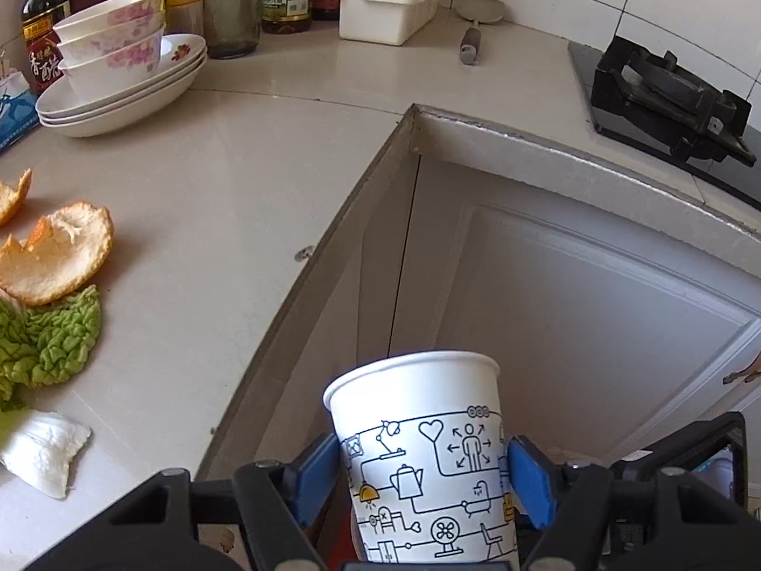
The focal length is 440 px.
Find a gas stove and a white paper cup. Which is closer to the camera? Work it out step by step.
Gas stove: at (673, 101), depth ~ 46.9 cm
White paper cup: at (421, 449), depth ~ 12.6 cm
Comparison: 12.6 < 46.9
Answer: white paper cup
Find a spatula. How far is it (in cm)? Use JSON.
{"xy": [477, 17], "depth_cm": 60.3}
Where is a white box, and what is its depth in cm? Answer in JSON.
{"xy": [388, 7], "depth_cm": 40.4}
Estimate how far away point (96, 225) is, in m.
0.183
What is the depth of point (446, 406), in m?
0.129
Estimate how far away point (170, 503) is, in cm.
7.6
